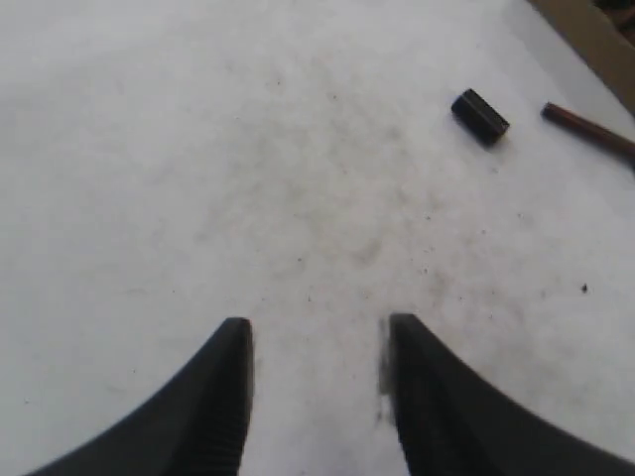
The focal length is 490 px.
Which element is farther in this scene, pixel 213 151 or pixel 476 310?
pixel 213 151

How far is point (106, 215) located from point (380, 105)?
0.600 ft

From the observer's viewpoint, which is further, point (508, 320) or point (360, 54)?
point (360, 54)

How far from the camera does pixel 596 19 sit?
320 millimetres

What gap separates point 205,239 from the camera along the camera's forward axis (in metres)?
0.285

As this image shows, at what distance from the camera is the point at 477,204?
0.934 feet

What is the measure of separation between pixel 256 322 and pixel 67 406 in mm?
105

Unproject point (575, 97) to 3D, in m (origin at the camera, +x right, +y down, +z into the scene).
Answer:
(0.161, -0.074, 0.307)

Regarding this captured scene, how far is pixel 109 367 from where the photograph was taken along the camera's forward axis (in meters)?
0.261

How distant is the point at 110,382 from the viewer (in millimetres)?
258

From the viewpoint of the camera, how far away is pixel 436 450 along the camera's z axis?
8.3 cm

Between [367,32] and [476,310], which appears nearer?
[476,310]

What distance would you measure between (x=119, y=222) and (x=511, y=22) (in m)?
0.286

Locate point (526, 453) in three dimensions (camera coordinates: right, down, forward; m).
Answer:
(0.027, 0.031, 0.064)

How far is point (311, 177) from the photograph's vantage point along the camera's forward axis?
0.297m

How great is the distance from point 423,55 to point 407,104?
0.041m

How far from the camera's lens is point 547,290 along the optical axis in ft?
0.869
